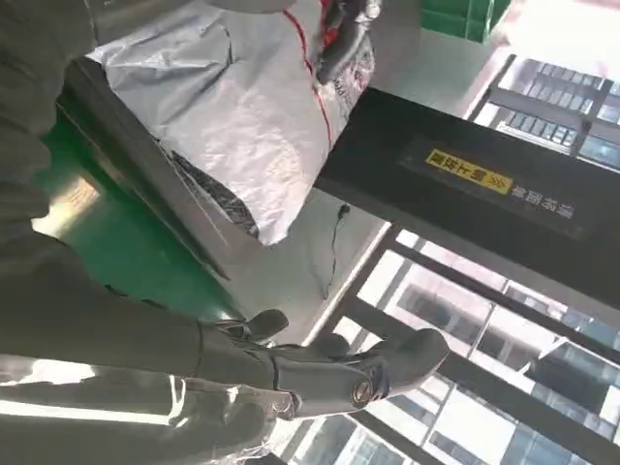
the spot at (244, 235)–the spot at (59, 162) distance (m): 0.195
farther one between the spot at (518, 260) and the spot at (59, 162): spot at (518, 260)
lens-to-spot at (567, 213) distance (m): 0.407
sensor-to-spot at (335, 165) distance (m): 0.490
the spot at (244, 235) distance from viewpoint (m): 0.463
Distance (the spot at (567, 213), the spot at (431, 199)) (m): 0.136
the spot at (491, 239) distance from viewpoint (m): 0.420
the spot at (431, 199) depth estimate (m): 0.448
